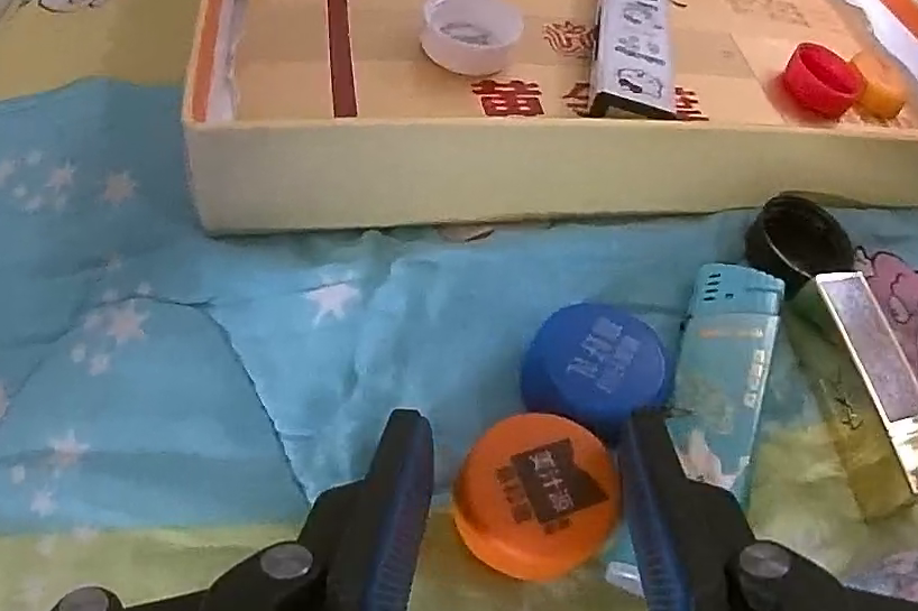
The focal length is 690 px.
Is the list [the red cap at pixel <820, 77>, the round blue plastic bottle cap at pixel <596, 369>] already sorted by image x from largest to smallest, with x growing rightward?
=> Yes
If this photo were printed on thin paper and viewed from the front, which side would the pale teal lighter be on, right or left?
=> Right
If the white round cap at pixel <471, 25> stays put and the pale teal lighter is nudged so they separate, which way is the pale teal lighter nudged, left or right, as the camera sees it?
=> Right
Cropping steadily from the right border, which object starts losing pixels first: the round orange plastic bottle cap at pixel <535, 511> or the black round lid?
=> The black round lid
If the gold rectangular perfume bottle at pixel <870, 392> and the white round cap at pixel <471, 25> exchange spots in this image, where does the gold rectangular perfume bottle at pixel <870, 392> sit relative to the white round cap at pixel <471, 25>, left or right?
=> Left
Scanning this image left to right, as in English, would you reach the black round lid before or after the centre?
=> After
